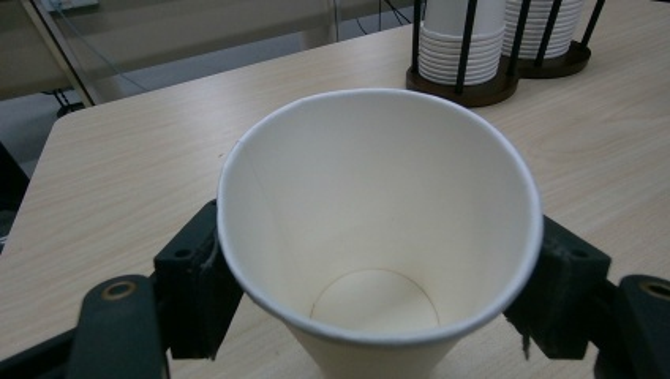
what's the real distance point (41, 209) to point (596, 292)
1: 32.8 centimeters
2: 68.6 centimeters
1

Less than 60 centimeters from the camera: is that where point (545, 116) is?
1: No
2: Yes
2

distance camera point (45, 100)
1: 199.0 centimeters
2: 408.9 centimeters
1

